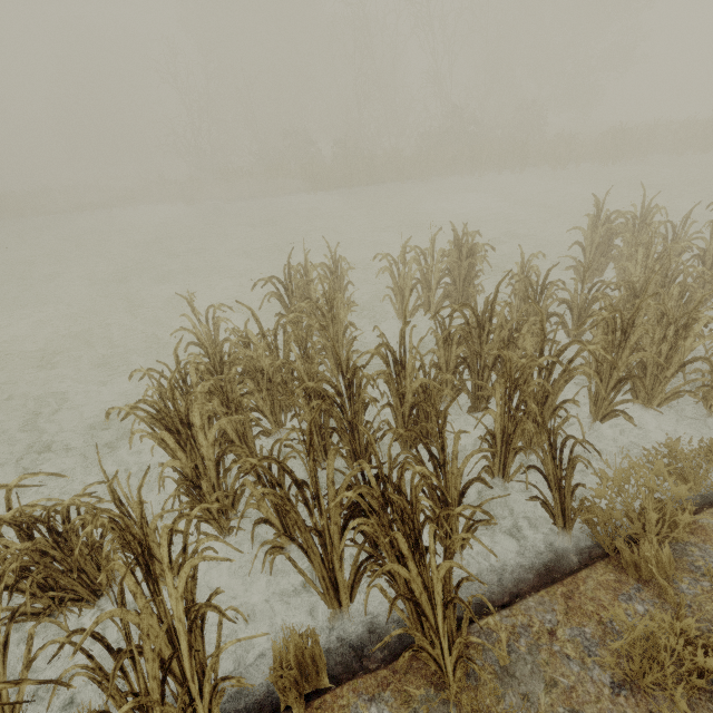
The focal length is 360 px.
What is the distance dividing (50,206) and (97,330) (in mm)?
27276

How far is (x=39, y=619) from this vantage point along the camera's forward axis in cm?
294

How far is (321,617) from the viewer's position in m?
3.06

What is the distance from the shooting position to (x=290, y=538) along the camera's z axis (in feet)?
8.77

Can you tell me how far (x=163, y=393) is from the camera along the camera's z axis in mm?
4070

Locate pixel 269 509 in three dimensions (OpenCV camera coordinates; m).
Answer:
(-0.76, 1.33, 3.10)

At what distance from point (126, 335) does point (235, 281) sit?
3499 millimetres

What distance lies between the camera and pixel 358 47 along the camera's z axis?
23.4 m

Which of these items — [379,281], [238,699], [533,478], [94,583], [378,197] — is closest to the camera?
[238,699]

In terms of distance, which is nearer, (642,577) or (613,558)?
(642,577)

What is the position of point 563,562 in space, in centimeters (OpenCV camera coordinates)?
(177, 176, 306)

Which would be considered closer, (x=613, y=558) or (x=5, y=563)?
(x=5, y=563)

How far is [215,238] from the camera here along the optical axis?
1572 centimetres

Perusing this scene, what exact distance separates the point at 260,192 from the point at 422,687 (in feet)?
81.9

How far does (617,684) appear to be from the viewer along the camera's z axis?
2.21 metres

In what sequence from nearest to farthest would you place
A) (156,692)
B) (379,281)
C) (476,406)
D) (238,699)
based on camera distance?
(156,692) < (238,699) < (476,406) < (379,281)

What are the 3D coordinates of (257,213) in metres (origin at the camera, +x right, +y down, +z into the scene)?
(-5.41, -7.86, 19.58)

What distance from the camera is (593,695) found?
7.16ft

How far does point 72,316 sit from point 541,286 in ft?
38.4

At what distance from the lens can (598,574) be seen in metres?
2.87

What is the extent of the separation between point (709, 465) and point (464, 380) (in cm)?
239

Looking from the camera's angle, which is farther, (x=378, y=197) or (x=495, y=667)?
(x=378, y=197)
